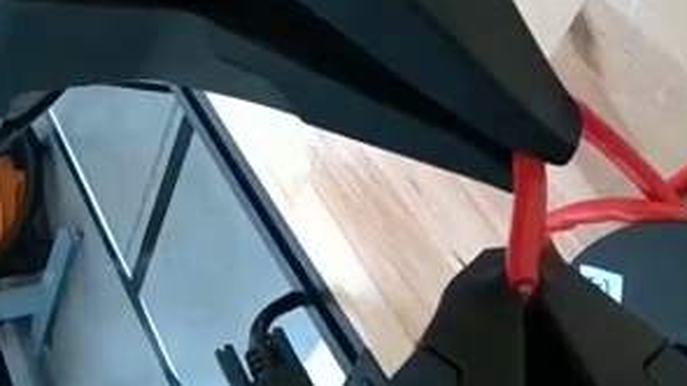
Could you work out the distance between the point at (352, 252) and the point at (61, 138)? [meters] 2.778 m
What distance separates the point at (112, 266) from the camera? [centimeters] 256.8 cm
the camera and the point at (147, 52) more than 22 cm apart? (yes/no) no
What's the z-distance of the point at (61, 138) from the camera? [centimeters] 284.4 cm
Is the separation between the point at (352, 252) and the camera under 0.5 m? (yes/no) yes
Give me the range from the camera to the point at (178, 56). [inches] 4.3 in
